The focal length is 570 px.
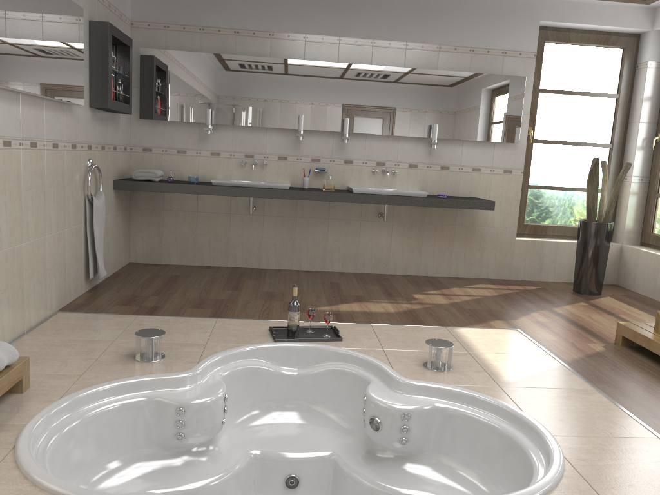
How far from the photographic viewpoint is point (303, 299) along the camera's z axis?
14.1 feet

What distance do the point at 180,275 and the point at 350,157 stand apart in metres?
1.85

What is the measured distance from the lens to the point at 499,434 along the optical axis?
8.21ft

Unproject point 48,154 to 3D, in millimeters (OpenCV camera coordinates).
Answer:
(-1665, -550, 3375)

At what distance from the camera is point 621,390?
113 inches

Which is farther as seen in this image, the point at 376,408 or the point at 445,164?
the point at 445,164

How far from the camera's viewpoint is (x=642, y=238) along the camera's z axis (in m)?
5.54

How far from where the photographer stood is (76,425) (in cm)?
232

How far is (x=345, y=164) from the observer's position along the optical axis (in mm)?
5274

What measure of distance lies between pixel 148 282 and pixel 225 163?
4.36ft

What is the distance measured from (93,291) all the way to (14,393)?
181 cm

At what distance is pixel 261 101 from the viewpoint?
5053 millimetres

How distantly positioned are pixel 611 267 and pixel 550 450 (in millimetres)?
3987

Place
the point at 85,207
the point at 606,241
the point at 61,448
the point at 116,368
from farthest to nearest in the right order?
1. the point at 606,241
2. the point at 85,207
3. the point at 116,368
4. the point at 61,448

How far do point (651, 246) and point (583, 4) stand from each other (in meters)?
2.33

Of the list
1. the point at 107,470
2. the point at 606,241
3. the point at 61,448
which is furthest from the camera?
the point at 606,241

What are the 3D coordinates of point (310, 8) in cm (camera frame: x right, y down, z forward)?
(-17, -211, 504)

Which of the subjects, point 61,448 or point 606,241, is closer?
point 61,448

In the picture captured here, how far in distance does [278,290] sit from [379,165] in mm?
1591

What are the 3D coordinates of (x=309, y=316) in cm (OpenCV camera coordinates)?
(-13, 41, 345)

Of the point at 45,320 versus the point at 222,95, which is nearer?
the point at 45,320

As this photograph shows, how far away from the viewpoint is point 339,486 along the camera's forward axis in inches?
109

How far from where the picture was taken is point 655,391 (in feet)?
9.45
